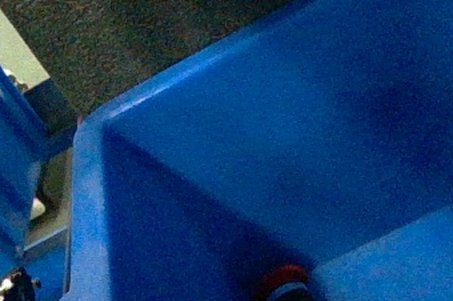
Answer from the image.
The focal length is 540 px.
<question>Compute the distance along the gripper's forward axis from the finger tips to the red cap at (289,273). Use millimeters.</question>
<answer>174</answer>
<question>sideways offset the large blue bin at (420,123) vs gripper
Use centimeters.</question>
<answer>right: 11.0</answer>
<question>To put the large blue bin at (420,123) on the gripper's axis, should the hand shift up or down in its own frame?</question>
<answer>down</answer>
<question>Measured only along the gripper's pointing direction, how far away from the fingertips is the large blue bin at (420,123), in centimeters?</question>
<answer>19.9</answer>
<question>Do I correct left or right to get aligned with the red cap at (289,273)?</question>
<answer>right</answer>
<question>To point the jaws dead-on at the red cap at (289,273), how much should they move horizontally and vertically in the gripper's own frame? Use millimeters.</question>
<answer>right: 39 / down: 156</answer>
